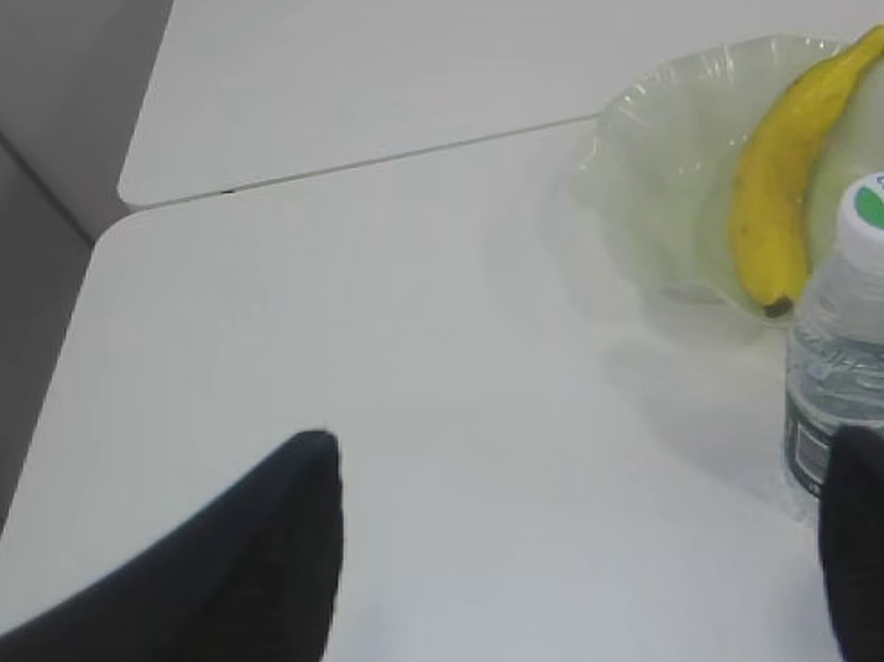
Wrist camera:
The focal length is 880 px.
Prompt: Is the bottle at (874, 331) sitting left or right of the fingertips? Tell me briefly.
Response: I'm going with right.

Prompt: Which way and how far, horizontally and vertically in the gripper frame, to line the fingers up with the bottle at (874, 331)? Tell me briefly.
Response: Move 0.101 m to the right and 0.057 m down.

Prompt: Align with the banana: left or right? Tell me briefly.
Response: My answer: right.

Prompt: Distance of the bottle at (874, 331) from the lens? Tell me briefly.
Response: It's 0.298 m away.

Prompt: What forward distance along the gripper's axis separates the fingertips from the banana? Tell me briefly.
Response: 0.322 m along the approach axis.

